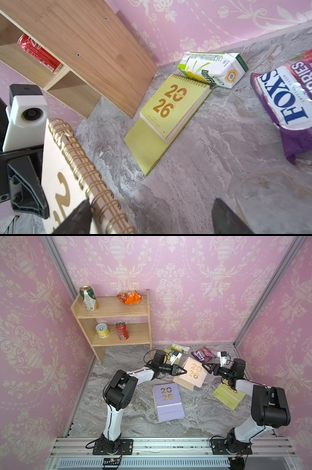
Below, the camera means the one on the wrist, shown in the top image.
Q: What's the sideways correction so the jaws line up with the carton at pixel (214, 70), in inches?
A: right by 4.5 in
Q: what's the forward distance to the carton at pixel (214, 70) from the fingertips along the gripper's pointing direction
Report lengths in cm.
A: about 22.4 cm
